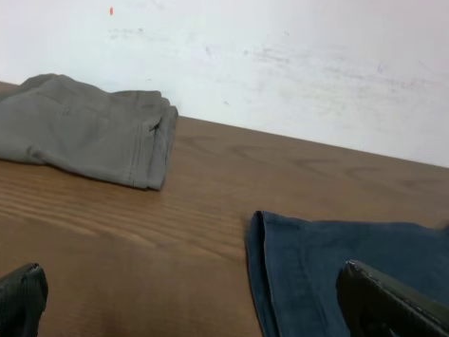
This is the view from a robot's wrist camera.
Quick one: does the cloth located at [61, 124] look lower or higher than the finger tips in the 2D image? higher
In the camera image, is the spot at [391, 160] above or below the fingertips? above
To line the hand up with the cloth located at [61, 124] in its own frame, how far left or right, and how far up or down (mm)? left by 183 and down by 60
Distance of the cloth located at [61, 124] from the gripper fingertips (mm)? 389
